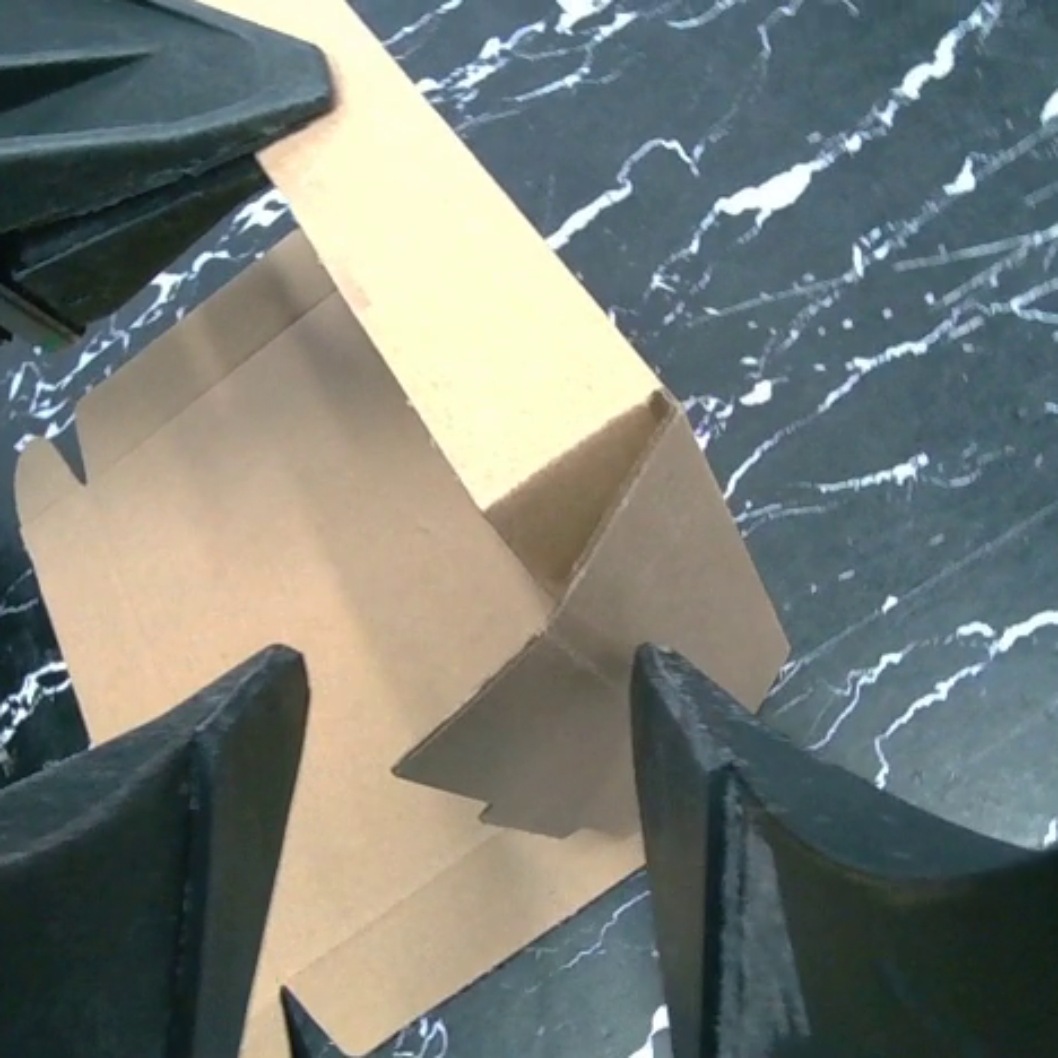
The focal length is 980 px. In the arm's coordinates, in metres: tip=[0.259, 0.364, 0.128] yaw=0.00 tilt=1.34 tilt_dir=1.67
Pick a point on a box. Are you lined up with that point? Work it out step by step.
Box: pixel (299, 521)
Going straight down, the gripper lands at: (648, 800)
Error right in the image: about -0.107 m
Error up in the image: about 0.096 m
Image right, in the arm's axes = (cos(yaw), sin(yaw)) = (cos(0.00), sin(0.00)) = (1.000, 0.000)
Image up, in the arm's axes = (-sin(yaw), cos(yaw)) = (0.000, 1.000)
Move = error right * image right + error up * image up = -0.107 * (1.000, 0.000) + 0.096 * (0.000, 1.000) = (-0.107, 0.096) m
Target = tip + move = (0.259, 0.364) + (-0.107, 0.096) = (0.152, 0.460) m
Length of the move = sqrt((-0.107)^2 + 0.096^2) = 0.144 m
Lined up (within 0.02 m)? 0.144 >= 0.02, so no
